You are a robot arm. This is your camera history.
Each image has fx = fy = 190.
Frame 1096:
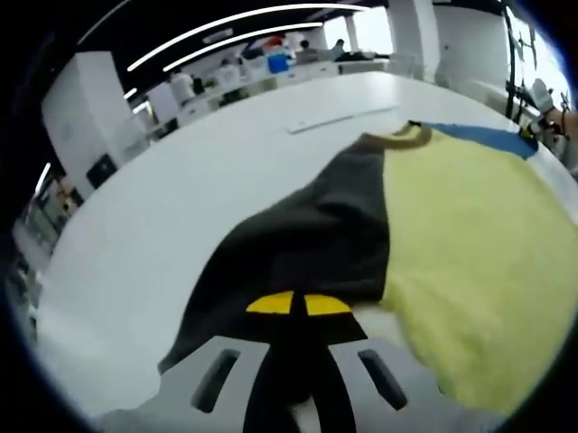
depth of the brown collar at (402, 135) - 9 in
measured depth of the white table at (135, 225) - 10 in
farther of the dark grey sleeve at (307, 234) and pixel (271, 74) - pixel (271, 74)
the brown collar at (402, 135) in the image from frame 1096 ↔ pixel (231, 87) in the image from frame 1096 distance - 84 in
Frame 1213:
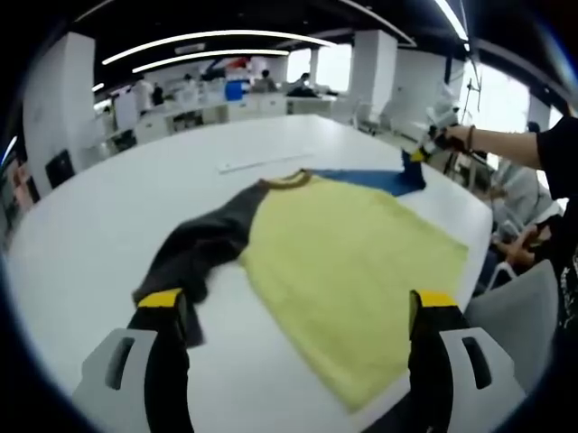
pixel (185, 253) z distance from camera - 10 in
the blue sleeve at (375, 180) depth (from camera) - 19 in
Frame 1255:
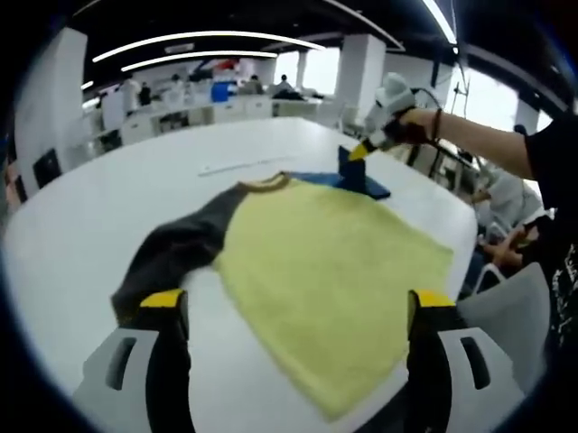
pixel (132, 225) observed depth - 11 in
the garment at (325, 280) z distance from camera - 10 in
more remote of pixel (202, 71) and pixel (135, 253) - pixel (202, 71)
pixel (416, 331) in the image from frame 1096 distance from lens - 3 in
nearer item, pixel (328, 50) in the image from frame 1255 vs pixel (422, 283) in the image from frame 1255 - pixel (422, 283) in the image from frame 1255
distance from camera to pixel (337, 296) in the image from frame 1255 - 9 in
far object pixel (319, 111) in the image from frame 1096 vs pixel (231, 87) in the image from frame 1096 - pixel (231, 87) in the image from frame 1096
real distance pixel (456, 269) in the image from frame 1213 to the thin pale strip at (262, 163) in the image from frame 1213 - 21 in
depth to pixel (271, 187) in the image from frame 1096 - 9 in
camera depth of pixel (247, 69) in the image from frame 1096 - 67 in
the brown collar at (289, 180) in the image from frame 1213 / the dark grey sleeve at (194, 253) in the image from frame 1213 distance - 11 in
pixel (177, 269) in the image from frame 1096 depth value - 6 in
